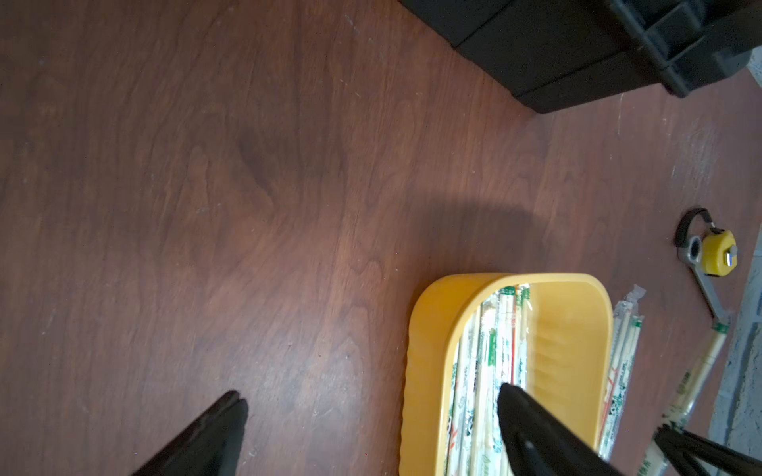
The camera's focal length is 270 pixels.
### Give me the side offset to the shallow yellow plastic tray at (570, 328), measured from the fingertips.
171 mm to the right

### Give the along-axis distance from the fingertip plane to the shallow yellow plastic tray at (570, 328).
115 mm

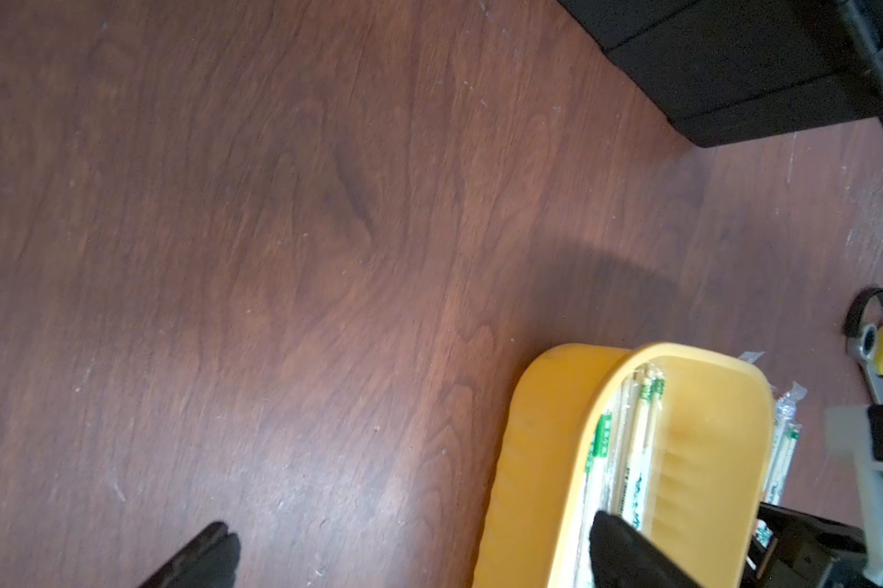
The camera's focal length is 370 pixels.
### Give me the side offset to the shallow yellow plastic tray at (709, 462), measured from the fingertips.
201 mm to the right

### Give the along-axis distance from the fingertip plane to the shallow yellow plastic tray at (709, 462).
125 mm

